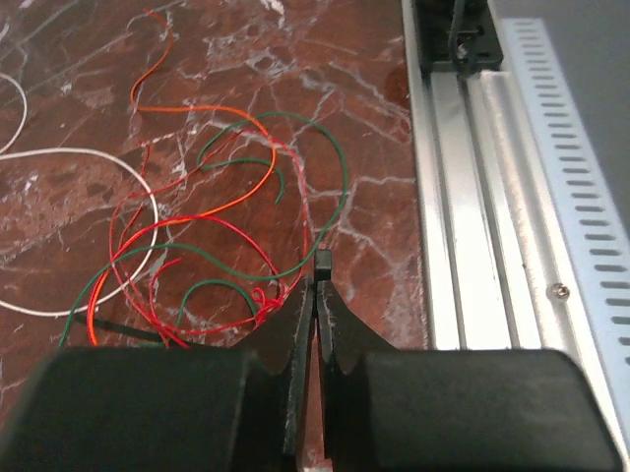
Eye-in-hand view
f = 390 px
**From this vantage point, how far off is pixel <160, 55> in millimetres? Just the number.**
370

**I need to know: is pixel <249, 158> over 200 millimetres from the camera?**
Yes.

**Please report the distance between the lens and pixel <238, 94>. Report lengths in millimetres. Just the number.**
335

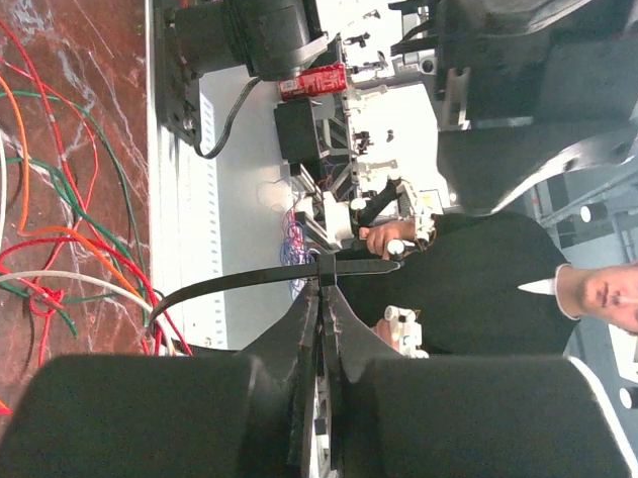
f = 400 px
**From this vantage point, how far off is pixel <246, 246> in millimetres? Just the number.**
531

**I need to know: is pixel <26, 364> over 500 millimetres from the camera?**
No.

**Please report the distance between the lens and pixel <375, 97>. Report lengths in millimetres. Just the number.**
3332

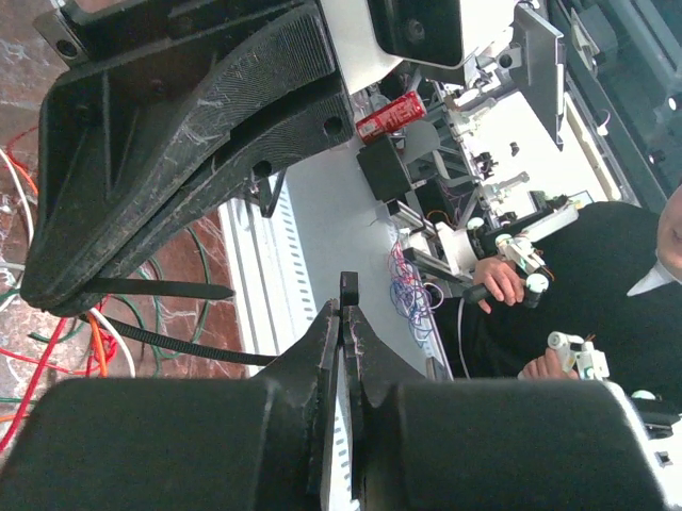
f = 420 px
**From this vantage point, how far off is pixel <364, 355> in millimetres? Just the number.**
93

**I need to know: is pixel <301, 266> over 700 millimetres from the camera?**
No.

**Please report the distance between the lens and pixel <480, 94>. Report lengths in millimetres. Just the number.**
3085

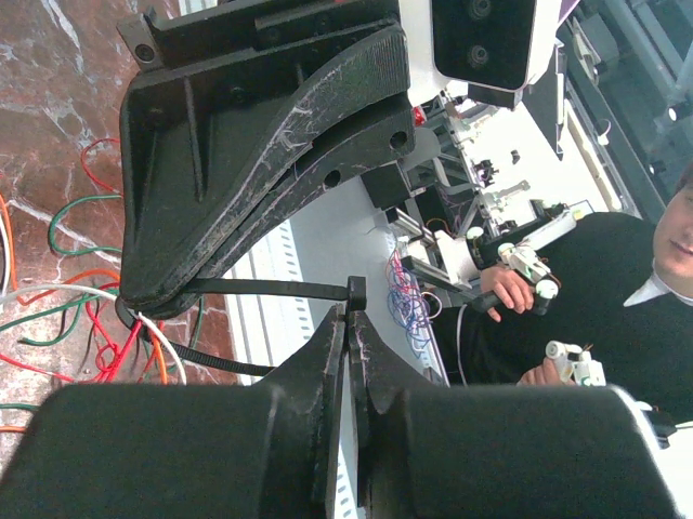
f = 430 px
**From this vantage point, how far off is pixel <493, 211> in millimetres? Just the number.**
2985

**I need to know: is pixel <332, 31> over 77 millimetres from the camera?**
Yes.

**Please report the distance between the lens and pixel <425, 61>. Report lengths in millimetres. Just the number.**
174

